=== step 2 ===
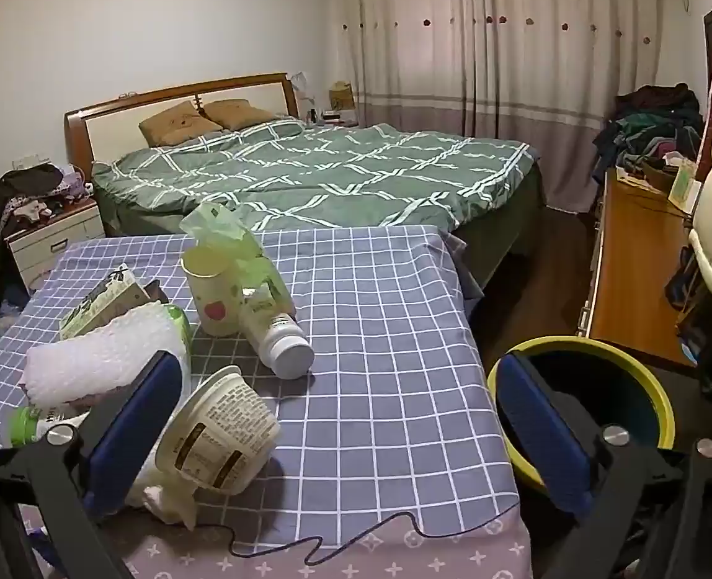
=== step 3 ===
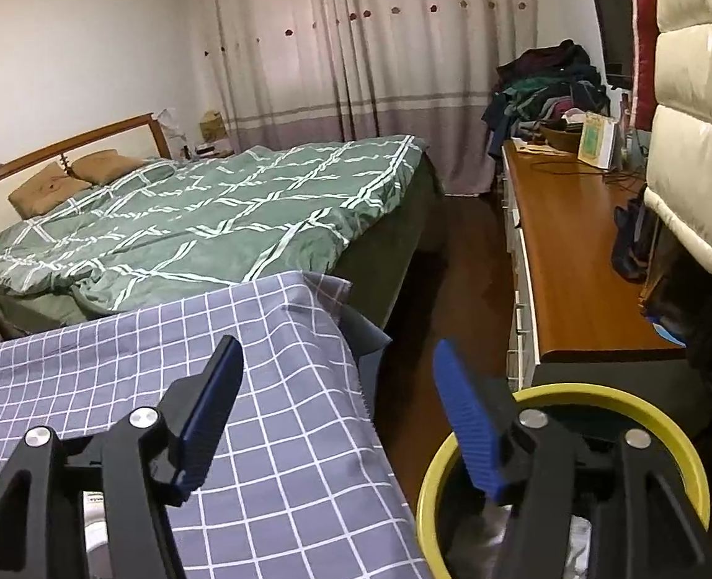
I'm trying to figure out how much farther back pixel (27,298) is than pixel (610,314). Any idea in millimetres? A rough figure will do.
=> 464 millimeters
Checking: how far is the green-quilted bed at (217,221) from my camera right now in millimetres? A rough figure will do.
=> 1193 millimeters
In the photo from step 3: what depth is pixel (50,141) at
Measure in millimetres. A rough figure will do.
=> 1784 millimeters
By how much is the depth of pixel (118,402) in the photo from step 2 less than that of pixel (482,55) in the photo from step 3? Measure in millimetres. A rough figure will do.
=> 2129 millimeters
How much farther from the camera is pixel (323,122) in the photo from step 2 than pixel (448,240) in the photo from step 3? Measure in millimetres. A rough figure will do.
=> 1091 millimeters
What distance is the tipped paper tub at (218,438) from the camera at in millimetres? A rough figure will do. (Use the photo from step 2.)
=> 205 millimeters
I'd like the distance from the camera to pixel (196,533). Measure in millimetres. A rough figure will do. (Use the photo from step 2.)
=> 205 millimeters
